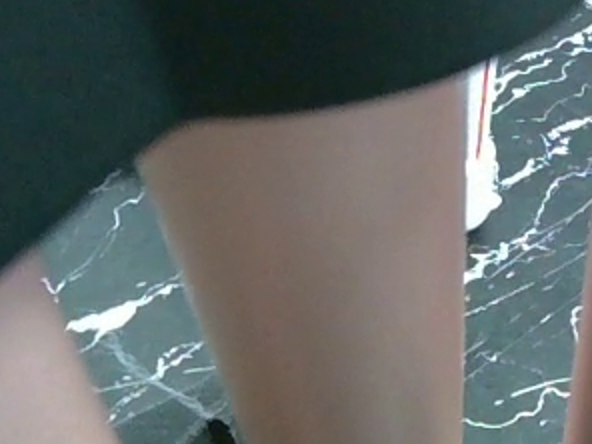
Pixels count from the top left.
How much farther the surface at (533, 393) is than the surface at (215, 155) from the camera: 0.309 meters.
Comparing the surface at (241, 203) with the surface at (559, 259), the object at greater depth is the surface at (559, 259).
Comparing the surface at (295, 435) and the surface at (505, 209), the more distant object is the surface at (505, 209).
